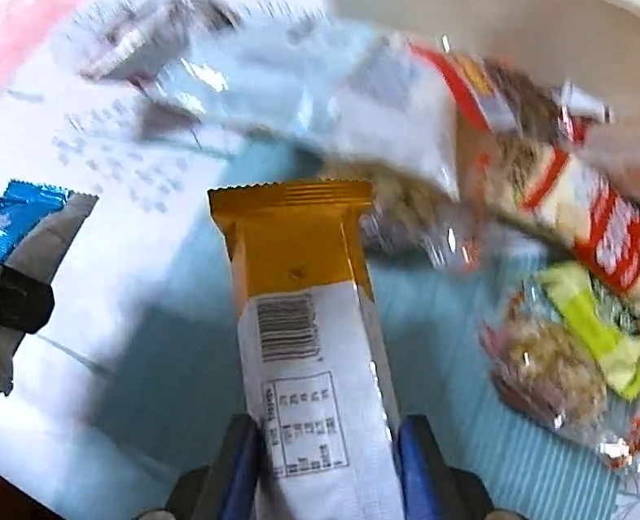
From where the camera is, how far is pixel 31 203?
14.9 centimetres

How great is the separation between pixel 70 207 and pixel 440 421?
16.1cm

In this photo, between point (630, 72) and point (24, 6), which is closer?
point (630, 72)

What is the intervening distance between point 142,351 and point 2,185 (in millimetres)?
155

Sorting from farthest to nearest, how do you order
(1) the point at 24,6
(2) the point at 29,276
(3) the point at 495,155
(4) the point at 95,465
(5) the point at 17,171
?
1. (1) the point at 24,6
2. (5) the point at 17,171
3. (3) the point at 495,155
4. (4) the point at 95,465
5. (2) the point at 29,276

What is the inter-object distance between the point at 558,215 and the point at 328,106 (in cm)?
10.2

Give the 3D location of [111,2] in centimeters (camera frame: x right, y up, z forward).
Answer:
(-16.9, 21.3, 34.5)

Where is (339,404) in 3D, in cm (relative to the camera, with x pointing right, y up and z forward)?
(0.5, -3.5, 11.7)

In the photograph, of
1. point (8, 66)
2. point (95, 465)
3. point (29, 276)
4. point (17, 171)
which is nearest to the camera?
point (29, 276)

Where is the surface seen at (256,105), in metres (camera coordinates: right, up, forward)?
(-0.025, 0.060, 0.187)

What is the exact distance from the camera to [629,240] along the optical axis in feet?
0.63

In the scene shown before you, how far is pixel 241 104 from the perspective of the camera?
0.616ft

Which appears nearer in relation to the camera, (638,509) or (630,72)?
(638,509)

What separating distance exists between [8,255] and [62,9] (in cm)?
60.5

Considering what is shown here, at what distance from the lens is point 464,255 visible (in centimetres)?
19.8

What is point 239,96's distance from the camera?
188 millimetres

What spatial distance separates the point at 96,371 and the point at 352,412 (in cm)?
14.0

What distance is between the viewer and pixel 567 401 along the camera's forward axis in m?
0.16

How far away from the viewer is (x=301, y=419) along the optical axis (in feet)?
0.38

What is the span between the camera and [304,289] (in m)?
0.14

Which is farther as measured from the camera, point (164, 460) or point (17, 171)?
point (17, 171)

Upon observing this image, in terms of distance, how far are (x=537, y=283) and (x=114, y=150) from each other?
0.23 m

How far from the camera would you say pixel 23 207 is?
5.80 inches
